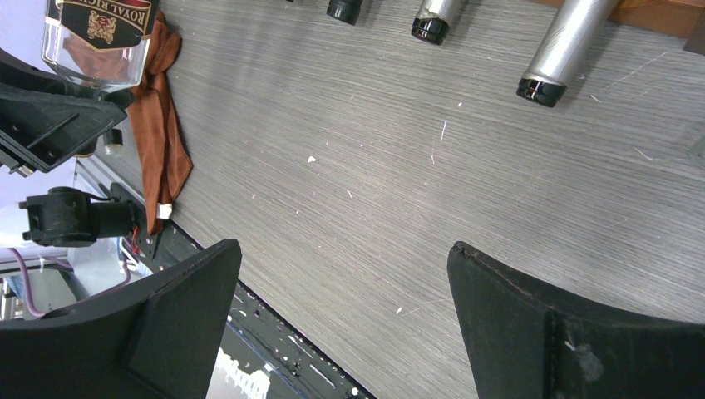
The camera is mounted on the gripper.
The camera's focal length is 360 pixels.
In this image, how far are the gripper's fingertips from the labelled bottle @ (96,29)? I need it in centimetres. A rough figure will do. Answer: 26
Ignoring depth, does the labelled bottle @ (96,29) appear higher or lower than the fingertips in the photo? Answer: higher
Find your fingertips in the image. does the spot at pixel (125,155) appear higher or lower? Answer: higher
